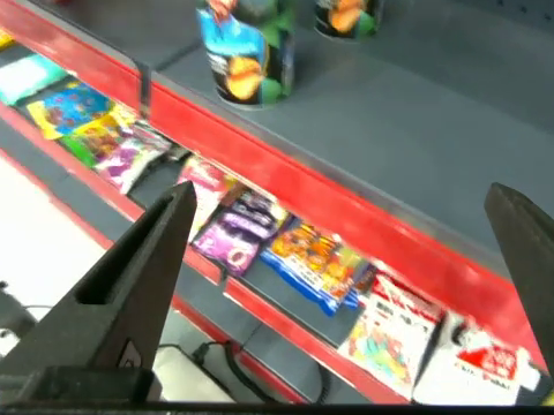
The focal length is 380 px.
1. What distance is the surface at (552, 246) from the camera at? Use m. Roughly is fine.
0.09
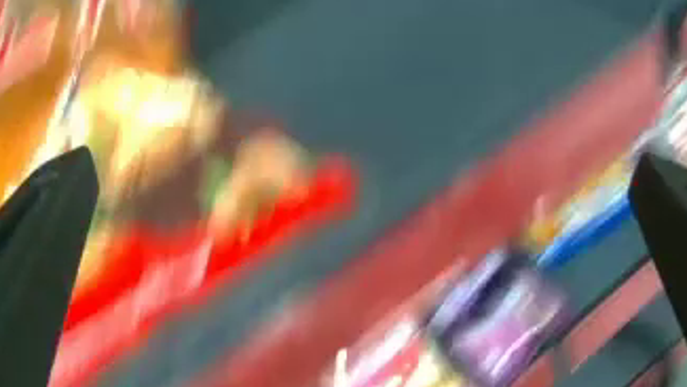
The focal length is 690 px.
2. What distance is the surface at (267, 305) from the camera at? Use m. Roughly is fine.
0.27
